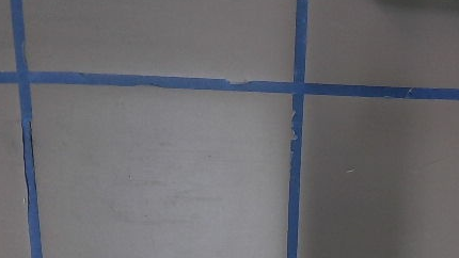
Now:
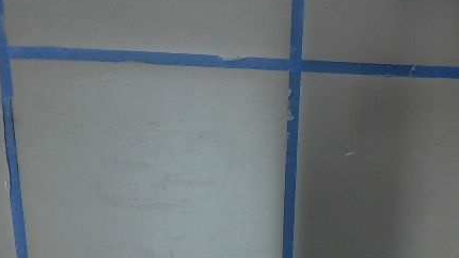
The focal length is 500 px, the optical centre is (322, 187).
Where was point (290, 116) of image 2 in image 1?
[294, 136]
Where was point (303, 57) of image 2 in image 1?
[306, 80]
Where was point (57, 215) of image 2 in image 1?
[71, 231]
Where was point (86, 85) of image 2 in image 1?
[102, 108]
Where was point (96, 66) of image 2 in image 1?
[111, 90]
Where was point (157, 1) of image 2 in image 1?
[169, 29]
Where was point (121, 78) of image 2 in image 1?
[134, 101]
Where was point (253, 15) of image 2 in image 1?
[259, 41]
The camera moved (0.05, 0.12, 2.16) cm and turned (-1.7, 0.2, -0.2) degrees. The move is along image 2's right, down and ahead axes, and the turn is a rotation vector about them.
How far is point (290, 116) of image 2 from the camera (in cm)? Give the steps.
Match in image 1: (294, 136)
Lens distortion: small
Corrected for the turn = (294, 136) rotated by (1.7, -0.2, 0.2) degrees = (292, 121)
Disparity in y = 121 − 116 = 5 px, too small to triangulate
Depth by eye ≈ 42.9 cm
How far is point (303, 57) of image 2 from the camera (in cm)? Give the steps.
Match in image 1: (306, 80)
Lens distortion: small
Corrected for the turn = (306, 80) rotated by (1.7, -0.2, 0.2) degrees = (305, 64)
Disparity in y = 64 − 57 = 7 px, too small to triangulate
Depth by eye ≈ 41.6 cm
